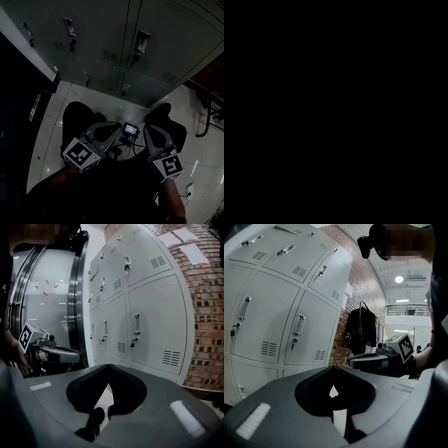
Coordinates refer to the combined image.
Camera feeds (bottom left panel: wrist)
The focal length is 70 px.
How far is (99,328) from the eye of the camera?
0.64 m

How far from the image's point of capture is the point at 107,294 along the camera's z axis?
497mm

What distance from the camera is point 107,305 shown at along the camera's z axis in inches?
20.18

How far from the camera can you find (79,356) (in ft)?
0.46

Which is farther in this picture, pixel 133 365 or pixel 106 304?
pixel 106 304

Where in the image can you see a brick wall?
(215, 312)

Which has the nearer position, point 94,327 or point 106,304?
point 106,304

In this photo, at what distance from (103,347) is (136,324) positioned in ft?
1.31

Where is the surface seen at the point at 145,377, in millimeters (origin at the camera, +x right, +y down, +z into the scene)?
(37, 47, 63)

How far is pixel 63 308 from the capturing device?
777mm

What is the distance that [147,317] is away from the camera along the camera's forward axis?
0.930ft

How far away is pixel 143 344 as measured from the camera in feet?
1.04

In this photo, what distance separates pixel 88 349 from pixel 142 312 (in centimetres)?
77.0

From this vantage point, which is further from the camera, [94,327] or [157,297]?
[94,327]

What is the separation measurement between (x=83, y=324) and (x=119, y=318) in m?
0.55

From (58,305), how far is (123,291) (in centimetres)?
93.1

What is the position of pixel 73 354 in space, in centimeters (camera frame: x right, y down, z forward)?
(-8.4, 4.2, 13.2)

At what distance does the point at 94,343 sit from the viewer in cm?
78.0
